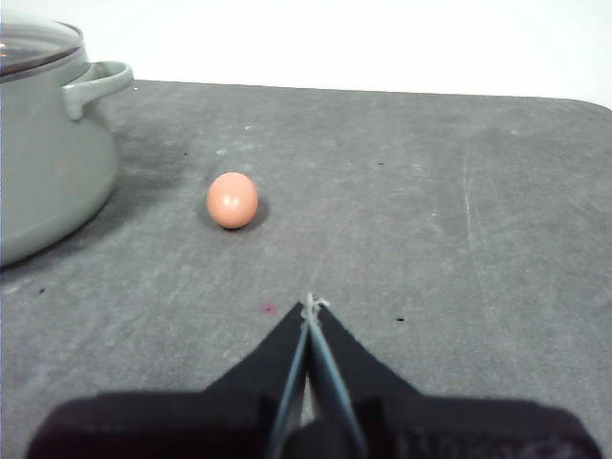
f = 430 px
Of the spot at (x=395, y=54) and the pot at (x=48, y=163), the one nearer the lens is the pot at (x=48, y=163).
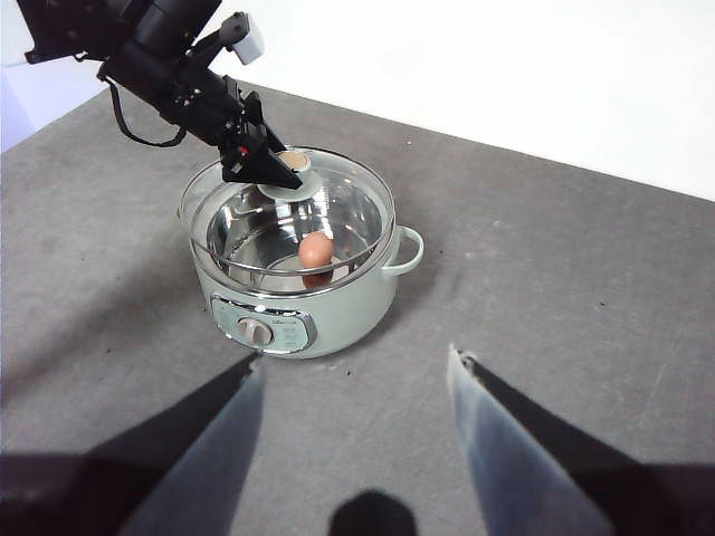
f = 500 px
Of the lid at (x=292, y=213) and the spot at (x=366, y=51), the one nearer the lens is the lid at (x=292, y=213).
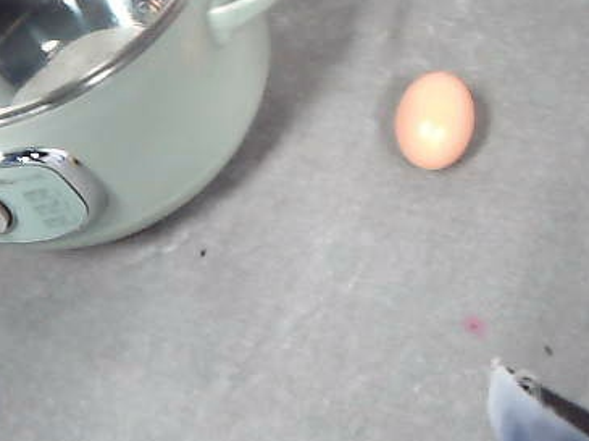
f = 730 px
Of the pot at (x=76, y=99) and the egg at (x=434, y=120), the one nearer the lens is the pot.
